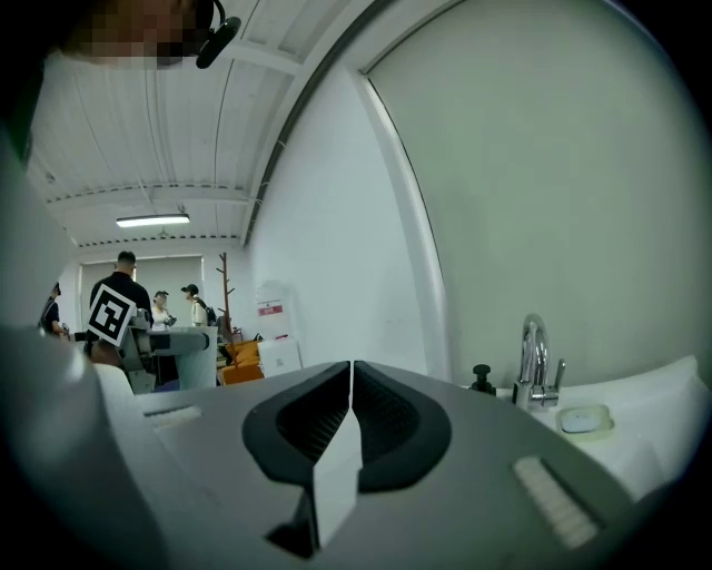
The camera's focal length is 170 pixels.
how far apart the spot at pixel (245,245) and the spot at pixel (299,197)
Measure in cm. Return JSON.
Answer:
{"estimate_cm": 370.2}
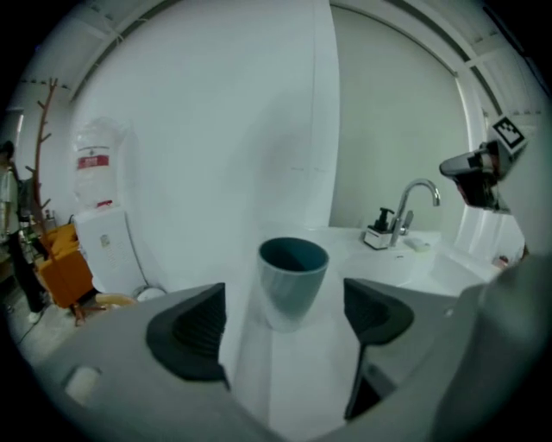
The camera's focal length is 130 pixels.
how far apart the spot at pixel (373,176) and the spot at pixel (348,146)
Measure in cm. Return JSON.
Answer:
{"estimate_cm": 19.4}
